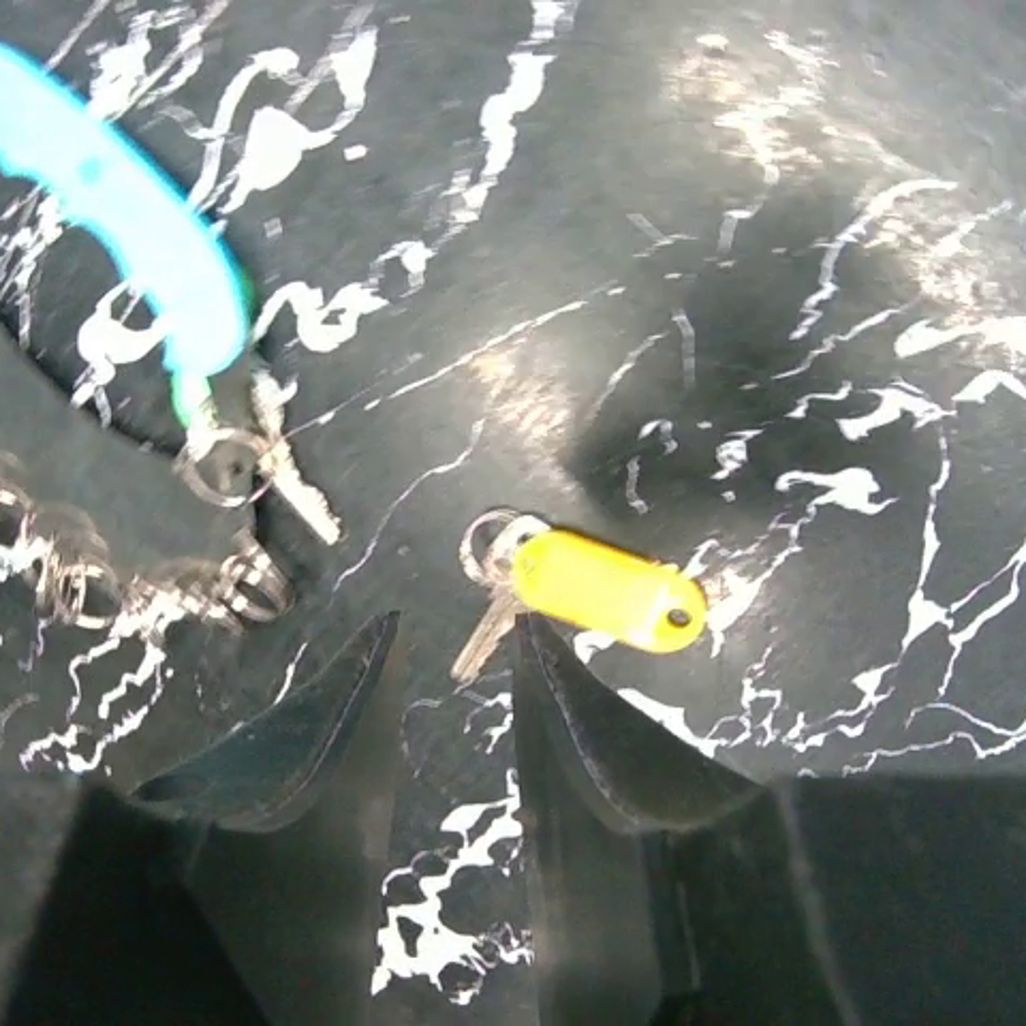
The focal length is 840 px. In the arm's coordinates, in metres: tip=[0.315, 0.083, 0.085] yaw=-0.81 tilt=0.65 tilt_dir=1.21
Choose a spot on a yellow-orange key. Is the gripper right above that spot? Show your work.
Yellow-orange key: at (571, 578)
Where the gripper would land: (544, 526)
Error right in the picture ~ 0.009 m
Error up in the picture ~ -0.011 m
Picture right, in the arm's axes = (cos(yaw), sin(yaw)) = (cos(-0.81), sin(-0.81)) = (0.689, -0.724)
Picture up, in the arm's axes = (-sin(yaw), cos(yaw)) = (0.724, 0.689)
Move = error right * picture right + error up * picture up = 0.009 * (0.689, -0.724) + (-0.011) * (0.724, 0.689) = (-0.002, -0.014) m
Goal = tip + move = (0.315, 0.083) + (-0.002, -0.014) = (0.313, 0.069) m
Distance to move = sqrt((-0.002)**2 + (-0.014)**2) = 0.014 m
Lined up (within 0.02 m)? 0.014 < 0.02, so yes
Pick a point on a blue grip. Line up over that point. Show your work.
Blue grip: at (9, 112)
Where the gripper would land: (544, 526)
Error right in the picture ~ -0.143 m
Error up in the picture ~ 0.102 m
Picture right, in the arm's axes = (cos(yaw), sin(yaw)) = (cos(-0.81), sin(-0.81)) = (0.689, -0.724)
Picture up, in the arm's axes = (-sin(yaw), cos(yaw)) = (0.724, 0.689)
Move = error right * picture right + error up * picture up = -0.143 * (0.689, -0.724) + 0.102 * (0.724, 0.689) = (-0.025, 0.174) m
Goal = tip + move = (0.315, 0.083) + (-0.025, 0.174) = (0.290, 0.257) m
Distance to move = sqrt((-0.025)**2 + 0.174**2) = 0.176 m
Lined up already (within 0.02 m)? 0.176 >= 0.02, so no
